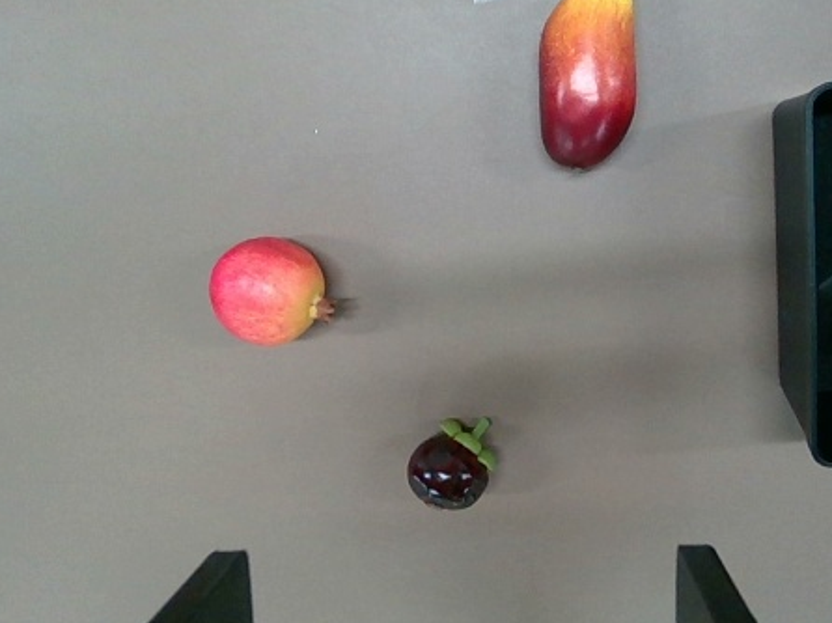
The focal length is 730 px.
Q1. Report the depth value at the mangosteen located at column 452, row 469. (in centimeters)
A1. 53.1

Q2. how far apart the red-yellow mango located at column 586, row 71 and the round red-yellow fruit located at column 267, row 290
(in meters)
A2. 0.256

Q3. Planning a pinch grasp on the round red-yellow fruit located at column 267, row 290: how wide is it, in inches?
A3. 3.1

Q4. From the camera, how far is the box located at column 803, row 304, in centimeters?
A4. 45.7

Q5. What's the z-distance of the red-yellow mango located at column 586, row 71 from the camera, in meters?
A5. 0.452

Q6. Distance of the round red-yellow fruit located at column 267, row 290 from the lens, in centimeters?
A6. 49.1

